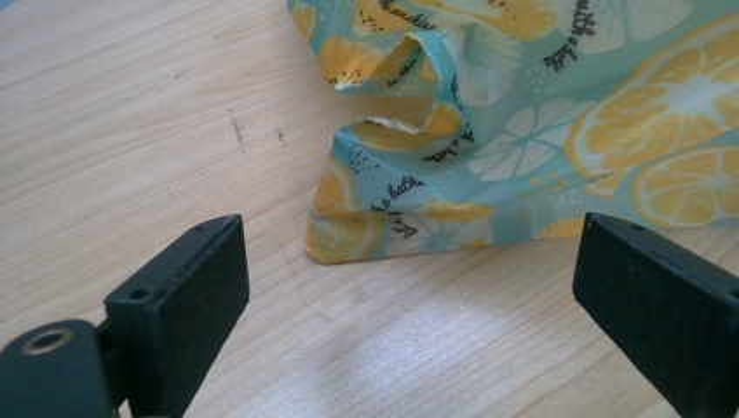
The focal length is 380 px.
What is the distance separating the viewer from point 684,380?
0.065 m

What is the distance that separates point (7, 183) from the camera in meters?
0.212

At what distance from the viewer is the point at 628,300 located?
0.077 m

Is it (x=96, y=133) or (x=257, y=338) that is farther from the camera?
(x=96, y=133)

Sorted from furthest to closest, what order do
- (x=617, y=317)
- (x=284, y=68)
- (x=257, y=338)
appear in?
(x=284, y=68) > (x=257, y=338) > (x=617, y=317)

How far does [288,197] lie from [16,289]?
0.430 feet

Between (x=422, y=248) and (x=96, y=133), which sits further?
(x=96, y=133)

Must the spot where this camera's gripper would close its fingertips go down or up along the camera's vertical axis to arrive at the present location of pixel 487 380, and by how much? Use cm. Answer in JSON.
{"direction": "down", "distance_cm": 5.1}

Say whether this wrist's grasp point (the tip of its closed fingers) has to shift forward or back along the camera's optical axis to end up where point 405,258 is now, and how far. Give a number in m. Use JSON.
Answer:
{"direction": "forward", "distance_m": 0.042}

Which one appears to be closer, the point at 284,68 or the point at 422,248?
the point at 422,248

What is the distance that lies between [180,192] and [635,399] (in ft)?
0.677

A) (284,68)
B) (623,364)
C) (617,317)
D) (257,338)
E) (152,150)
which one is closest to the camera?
(617,317)

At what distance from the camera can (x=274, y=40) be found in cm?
25.3

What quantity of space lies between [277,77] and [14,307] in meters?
0.173

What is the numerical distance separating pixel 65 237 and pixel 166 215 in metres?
0.052

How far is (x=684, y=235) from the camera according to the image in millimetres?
140

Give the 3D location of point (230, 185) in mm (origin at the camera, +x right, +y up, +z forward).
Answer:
(-70, 12, 190)

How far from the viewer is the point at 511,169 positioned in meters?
0.145

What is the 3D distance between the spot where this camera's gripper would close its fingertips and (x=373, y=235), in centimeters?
3.9

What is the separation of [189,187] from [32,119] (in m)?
0.143

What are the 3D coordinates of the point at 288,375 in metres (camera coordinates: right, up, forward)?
(-0.030, -0.061, 0.138)

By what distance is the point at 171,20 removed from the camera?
0.287m

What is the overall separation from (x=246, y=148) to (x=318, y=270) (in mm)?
85

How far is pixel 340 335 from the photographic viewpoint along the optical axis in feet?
0.468

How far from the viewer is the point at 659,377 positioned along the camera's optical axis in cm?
7.0

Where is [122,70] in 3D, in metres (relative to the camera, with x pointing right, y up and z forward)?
(-0.170, 0.096, 0.258)

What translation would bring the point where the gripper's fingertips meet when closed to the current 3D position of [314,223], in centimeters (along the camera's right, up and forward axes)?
(-3.2, 0.2, 4.1)
